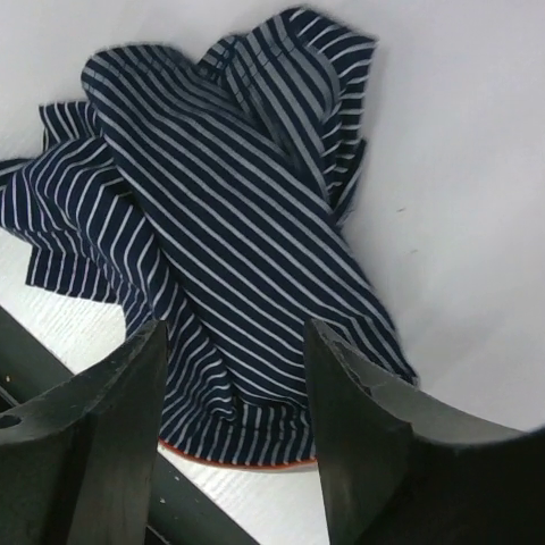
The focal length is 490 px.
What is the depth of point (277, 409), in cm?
22.9
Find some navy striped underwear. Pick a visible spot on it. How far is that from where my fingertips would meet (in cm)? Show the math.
Where the fingertips would meet: pixel (234, 329), depth: about 15.0 cm
Navy striped underwear: pixel (176, 204), depth: about 19.9 cm
Forward = object depth - fingertip depth = 19.9 - 15.0 = 4.9 cm
Right of the fingertips: about -2.4 cm
Down from the fingertips: about -4.5 cm
Distance = sqrt(forward^2 + right^2 + down^2) = sqrt(4.9^2 + (-2.4)^2 + (-4.5)^2) = 7.1 cm
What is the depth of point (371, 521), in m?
0.074
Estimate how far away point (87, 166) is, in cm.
20.1
